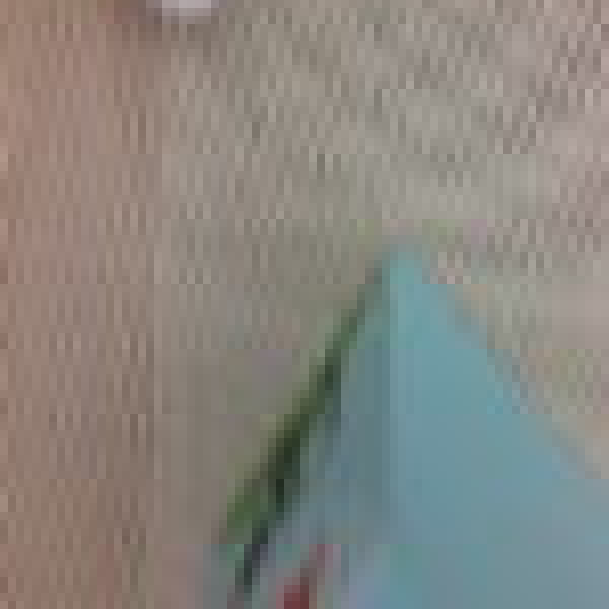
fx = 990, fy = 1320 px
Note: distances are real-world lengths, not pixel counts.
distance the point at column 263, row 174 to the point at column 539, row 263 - 4.6 cm
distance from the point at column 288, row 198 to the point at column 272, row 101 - 1.2 cm
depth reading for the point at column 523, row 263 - 16.0 cm
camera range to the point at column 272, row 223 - 16.1 cm
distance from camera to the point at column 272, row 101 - 15.6 cm
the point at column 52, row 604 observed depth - 18.4 cm
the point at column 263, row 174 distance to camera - 15.9 cm
